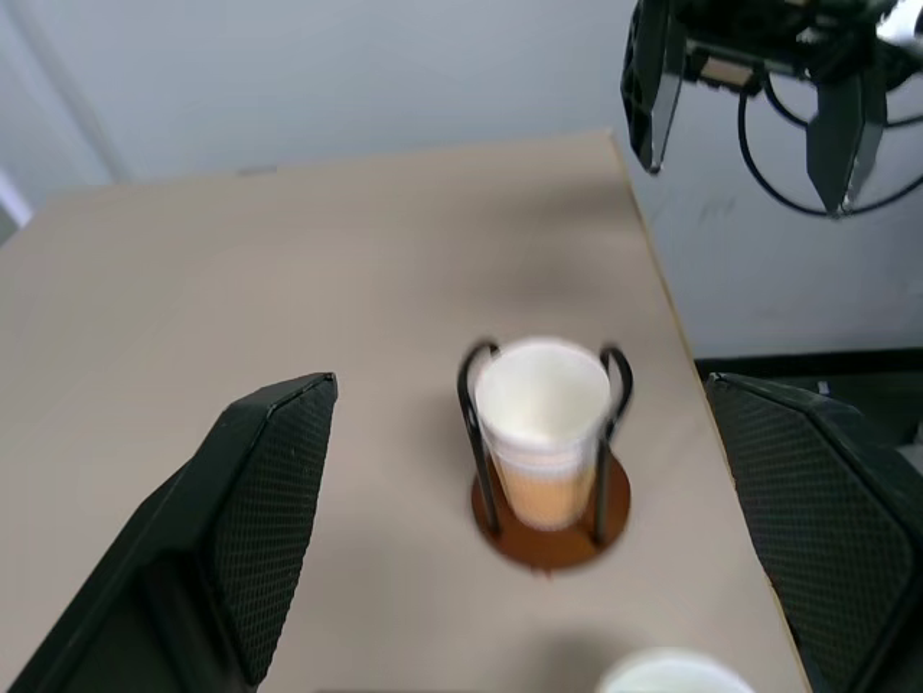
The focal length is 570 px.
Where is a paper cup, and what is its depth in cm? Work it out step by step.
Position in the image: (542, 396)
Opposite edges: (479, 418), (596, 445)
Size in pixels = √((596 − 479)² + (445 − 418)²) = 120 px
Actual size ≈ 6.2 cm
Distance = focal length × actual size / size in pixels = 570 × 6.2 / 120 = 29.4 cm
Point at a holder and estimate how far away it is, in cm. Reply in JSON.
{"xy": [574, 545], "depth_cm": 34.6}
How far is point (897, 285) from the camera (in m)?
0.912
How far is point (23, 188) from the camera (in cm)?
96.6
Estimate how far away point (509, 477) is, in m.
0.313
